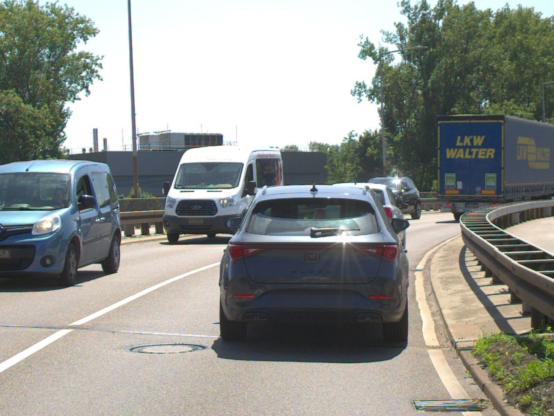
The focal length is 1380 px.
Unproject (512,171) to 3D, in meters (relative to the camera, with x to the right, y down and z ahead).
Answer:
(8.69, -1.34, 51.19)

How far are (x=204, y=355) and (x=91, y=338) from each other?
1623 mm

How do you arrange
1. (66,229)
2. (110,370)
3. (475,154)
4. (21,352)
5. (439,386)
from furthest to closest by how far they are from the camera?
(475,154) → (66,229) → (21,352) → (110,370) → (439,386)

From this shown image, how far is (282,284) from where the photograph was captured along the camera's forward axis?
37.6 feet

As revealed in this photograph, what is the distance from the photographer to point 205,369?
37.1 ft

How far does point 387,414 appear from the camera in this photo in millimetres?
9118

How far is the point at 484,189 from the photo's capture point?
52.0 metres

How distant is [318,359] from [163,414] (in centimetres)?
298

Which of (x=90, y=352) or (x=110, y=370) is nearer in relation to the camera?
(x=110, y=370)

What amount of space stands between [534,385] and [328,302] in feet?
9.50

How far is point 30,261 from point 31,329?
5070 millimetres

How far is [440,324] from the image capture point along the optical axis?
14.3m

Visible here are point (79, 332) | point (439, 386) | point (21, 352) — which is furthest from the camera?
point (79, 332)

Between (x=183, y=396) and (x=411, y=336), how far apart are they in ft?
9.87

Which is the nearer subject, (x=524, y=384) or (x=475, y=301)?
(x=524, y=384)

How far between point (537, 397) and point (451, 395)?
3.60 ft

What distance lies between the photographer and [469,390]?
10.1 m

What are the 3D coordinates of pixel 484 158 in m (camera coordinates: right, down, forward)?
(7.78, -1.84, 51.96)

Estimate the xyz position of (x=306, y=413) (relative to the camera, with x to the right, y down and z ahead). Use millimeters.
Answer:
(193, 1345, 9098)

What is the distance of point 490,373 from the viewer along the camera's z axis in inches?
416

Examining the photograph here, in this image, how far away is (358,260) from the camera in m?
11.6

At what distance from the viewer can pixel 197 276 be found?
2139 cm

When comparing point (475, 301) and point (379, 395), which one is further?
point (475, 301)
